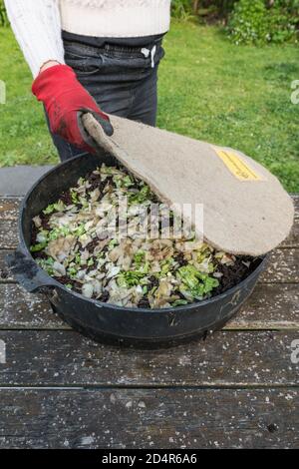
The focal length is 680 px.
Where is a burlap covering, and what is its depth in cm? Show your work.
Pixel: (206, 183)
Opposite edges: (85, 115), (288, 233)
Size in the image = √((288 - 85)² + (233 - 115)²) = 235 px
Real size ≈ 50.6 cm
Depth = focal length × real size / size in the image = 680 × 50.6 / 235 = 146.4 cm
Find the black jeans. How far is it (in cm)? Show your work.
Pixel: (115, 83)
Opposite edges: (51, 133), (160, 46)
Size in the image = √((160 - 51)² + (133 - 46)²) = 139 px
Real size ≈ 39.0 cm
Depth = focal length × real size / size in the image = 680 × 39.0 / 139 = 190.8 cm
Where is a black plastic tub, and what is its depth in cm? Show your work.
Pixel: (110, 313)
Opposite edges: (20, 220), (205, 335)
Size in the image = √((205 - 20)² + (335 - 220)²) = 218 px
Real size ≈ 44.3 cm
Depth = focal length × real size / size in the image = 680 × 44.3 / 218 = 138.2 cm
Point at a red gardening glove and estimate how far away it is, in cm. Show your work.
Pixel: (68, 106)
Opposite edges: (44, 70), (94, 152)
Size in the image = √((94 - 44)² + (152 - 70)²) = 96 px
Real size ≈ 20.8 cm
Depth = focal length × real size / size in the image = 680 × 20.8 / 96 = 147.3 cm
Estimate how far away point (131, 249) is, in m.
1.50
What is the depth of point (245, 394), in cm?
138.8
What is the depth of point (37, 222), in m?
1.61
